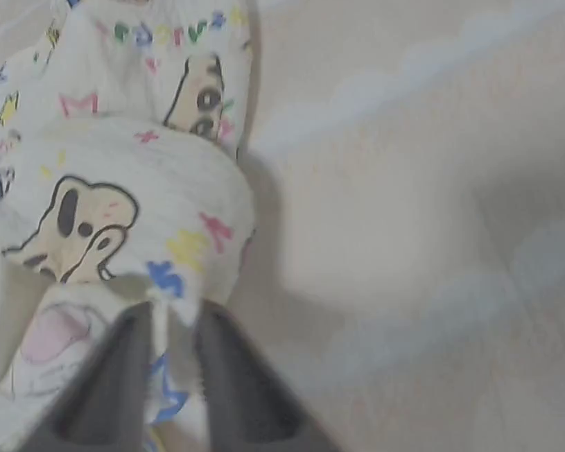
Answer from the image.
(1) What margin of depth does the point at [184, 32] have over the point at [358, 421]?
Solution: 3.8 centimeters
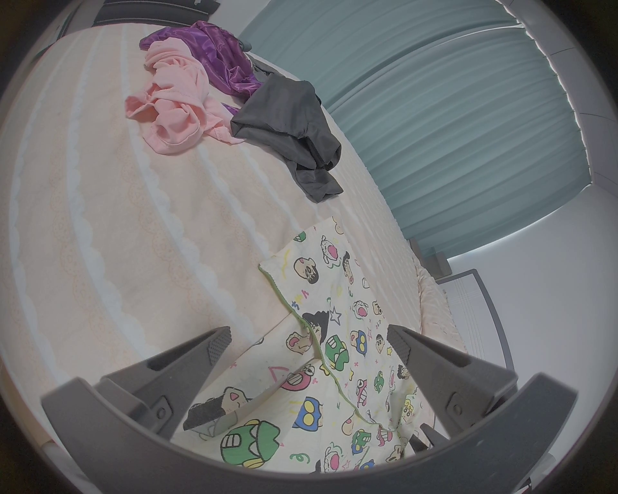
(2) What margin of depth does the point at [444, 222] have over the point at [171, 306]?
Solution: 114.9 centimeters
